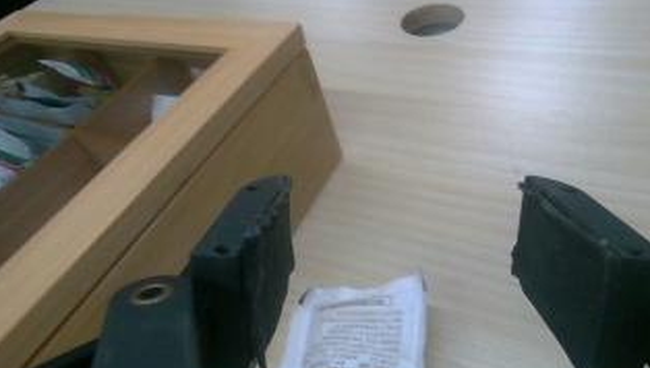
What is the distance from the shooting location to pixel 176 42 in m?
0.23

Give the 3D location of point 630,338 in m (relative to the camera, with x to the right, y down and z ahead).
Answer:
(0.049, 0.025, 0.068)

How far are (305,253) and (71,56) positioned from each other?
18.7 centimetres

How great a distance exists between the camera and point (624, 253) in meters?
0.06

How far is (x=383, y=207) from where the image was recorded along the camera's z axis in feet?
0.76

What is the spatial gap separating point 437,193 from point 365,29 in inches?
7.22

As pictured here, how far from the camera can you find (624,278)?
6.4 cm

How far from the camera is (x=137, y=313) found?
6.4 centimetres

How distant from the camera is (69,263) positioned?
0.14 meters

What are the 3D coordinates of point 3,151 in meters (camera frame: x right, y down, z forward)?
(-0.148, -0.015, 0.221)

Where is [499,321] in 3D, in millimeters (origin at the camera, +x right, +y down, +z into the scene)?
(71, 56, 178)

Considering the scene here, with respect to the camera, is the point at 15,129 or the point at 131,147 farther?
the point at 15,129

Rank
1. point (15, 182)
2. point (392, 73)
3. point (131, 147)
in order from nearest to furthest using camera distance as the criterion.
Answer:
point (131, 147), point (15, 182), point (392, 73)

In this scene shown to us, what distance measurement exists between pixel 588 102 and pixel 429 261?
0.451ft

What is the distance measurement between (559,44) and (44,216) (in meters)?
0.31

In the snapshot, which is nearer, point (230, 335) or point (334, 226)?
point (230, 335)

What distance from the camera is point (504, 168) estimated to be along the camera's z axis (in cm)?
22.9

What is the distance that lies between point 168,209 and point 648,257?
5.65 inches

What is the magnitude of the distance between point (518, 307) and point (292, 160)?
0.12m

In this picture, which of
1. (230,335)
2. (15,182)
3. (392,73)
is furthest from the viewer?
(392,73)

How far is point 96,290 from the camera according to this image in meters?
0.15

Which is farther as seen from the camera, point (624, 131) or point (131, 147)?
point (624, 131)

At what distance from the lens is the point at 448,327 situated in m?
0.18
